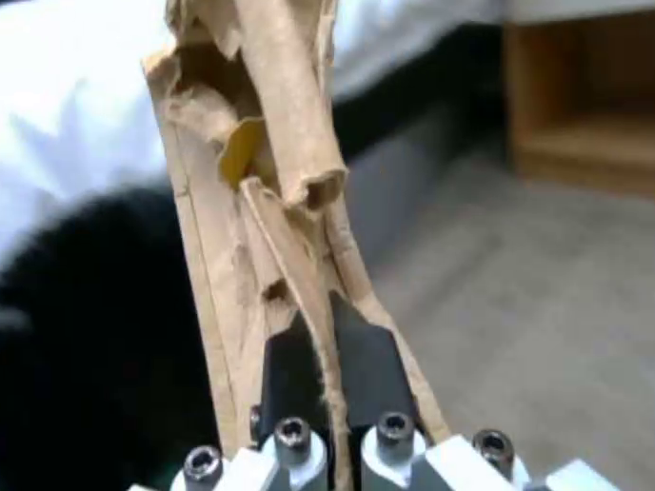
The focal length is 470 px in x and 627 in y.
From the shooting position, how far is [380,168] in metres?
1.013

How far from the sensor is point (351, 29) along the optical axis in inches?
32.01

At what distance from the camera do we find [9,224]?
1.788 ft

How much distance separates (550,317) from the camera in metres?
0.777

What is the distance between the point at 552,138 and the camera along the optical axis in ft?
3.640

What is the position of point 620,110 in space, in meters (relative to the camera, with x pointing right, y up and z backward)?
(0.655, 0.226, -1.115)

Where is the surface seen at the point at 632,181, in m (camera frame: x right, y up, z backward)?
(0.594, 0.093, -0.967)

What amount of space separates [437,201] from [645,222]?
0.416 meters

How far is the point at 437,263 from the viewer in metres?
0.975

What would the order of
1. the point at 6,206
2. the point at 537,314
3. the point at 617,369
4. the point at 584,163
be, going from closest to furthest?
the point at 6,206 → the point at 617,369 → the point at 537,314 → the point at 584,163

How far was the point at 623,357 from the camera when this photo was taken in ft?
2.241

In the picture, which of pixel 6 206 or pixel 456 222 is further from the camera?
pixel 456 222

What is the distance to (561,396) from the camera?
2.159 feet

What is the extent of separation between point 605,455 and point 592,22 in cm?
89.8

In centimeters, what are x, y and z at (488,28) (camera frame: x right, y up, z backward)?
(35.0, 35.7, -107.0)

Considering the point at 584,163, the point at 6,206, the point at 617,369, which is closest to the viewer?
the point at 6,206

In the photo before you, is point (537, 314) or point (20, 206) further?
point (537, 314)

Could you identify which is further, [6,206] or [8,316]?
[6,206]

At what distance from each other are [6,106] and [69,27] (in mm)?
113

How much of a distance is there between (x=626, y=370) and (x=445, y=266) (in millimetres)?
356

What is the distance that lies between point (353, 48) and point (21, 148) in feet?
1.732

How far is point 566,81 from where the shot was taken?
46.59 inches

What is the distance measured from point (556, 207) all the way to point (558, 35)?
1.097ft
